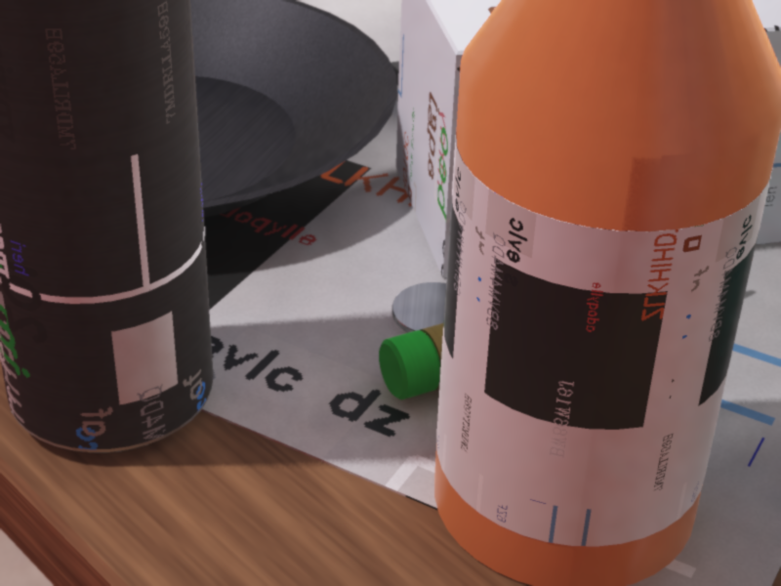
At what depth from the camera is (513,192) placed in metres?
0.27

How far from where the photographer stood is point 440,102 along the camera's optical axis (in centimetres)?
39.5

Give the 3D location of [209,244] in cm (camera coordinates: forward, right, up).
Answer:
(42.8, -5.5, 1.5)

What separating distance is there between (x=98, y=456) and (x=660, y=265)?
0.520 feet

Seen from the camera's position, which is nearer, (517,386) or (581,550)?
(517,386)

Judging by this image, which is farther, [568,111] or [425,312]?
[425,312]

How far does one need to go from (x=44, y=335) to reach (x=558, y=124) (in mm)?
139

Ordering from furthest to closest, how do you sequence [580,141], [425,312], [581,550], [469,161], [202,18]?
[202,18] > [425,312] > [581,550] > [469,161] > [580,141]

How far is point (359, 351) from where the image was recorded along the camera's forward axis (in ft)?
1.27

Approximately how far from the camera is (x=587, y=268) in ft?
0.88

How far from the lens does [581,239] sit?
26.4 cm

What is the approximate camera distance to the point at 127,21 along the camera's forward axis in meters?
0.28

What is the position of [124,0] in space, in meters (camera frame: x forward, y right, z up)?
(0.282, -0.053, 0.059)

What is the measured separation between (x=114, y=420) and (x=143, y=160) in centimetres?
7.1

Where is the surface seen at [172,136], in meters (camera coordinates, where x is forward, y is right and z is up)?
(0.309, -0.048, 0.034)

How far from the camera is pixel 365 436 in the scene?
36.0cm

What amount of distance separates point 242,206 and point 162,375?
11.5 cm

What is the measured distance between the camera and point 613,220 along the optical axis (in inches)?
10.23

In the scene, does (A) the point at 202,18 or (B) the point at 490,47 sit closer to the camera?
(B) the point at 490,47

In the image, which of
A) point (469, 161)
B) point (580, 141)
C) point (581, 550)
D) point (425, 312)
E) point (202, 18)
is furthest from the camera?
point (202, 18)

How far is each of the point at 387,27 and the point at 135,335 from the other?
25.8cm

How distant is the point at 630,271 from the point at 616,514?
0.07 metres

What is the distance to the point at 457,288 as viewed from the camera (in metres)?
0.30
